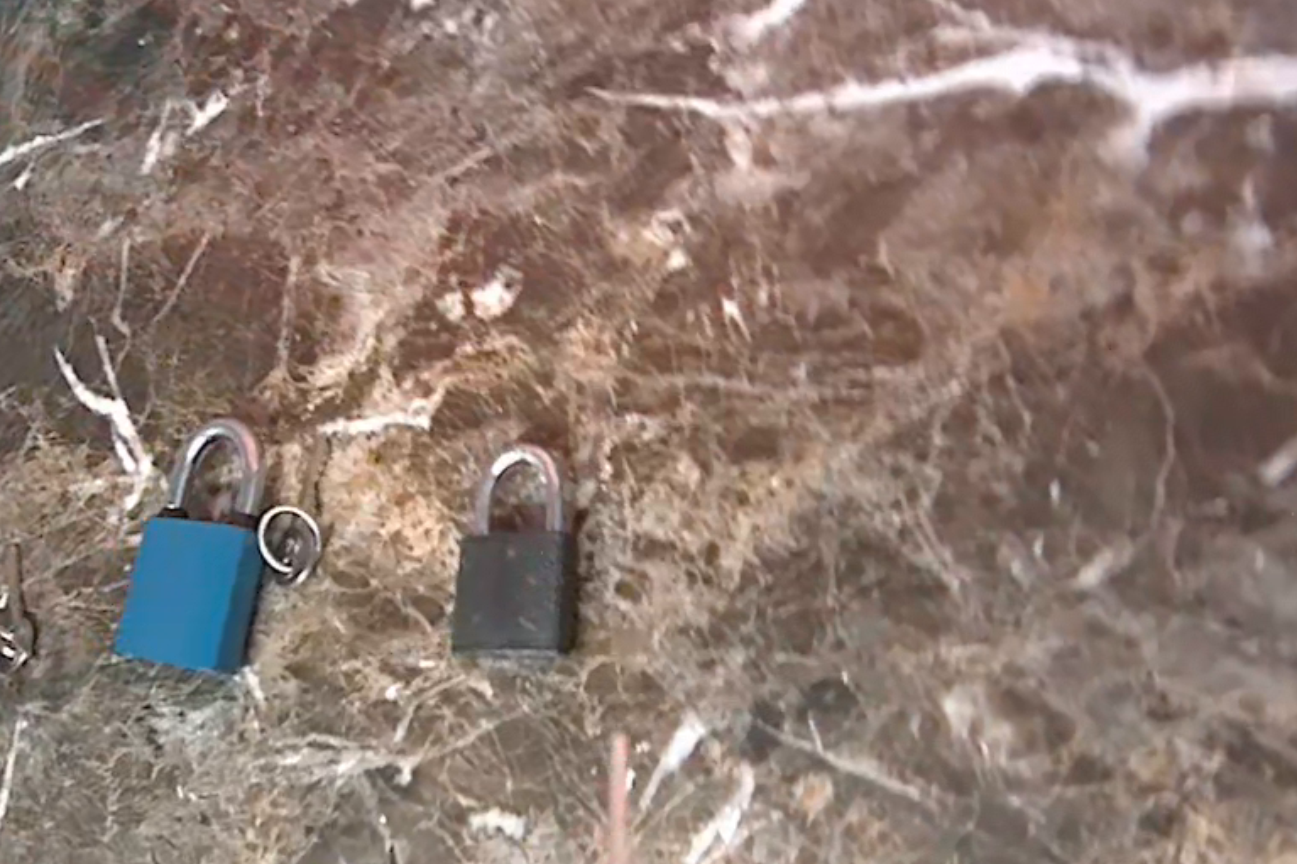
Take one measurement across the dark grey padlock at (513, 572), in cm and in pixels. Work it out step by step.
Actual span ≈ 5.3 cm
Endpoints: (513, 447), (513, 651)
Apparent span = 651 - 447 = 204 px
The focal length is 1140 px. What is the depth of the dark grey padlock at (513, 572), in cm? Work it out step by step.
Distance from the camera = focal length · actual span / apparent span = 1140 · 5.3 / 204 = 29.6 cm
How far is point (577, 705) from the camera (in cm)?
27.5
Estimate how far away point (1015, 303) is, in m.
0.249
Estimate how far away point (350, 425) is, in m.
0.336
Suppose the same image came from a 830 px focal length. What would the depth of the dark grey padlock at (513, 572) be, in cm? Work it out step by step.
Distance from the camera = focal length · actual span / apparent span = 830 · 5.3 / 204 = 21.6 cm
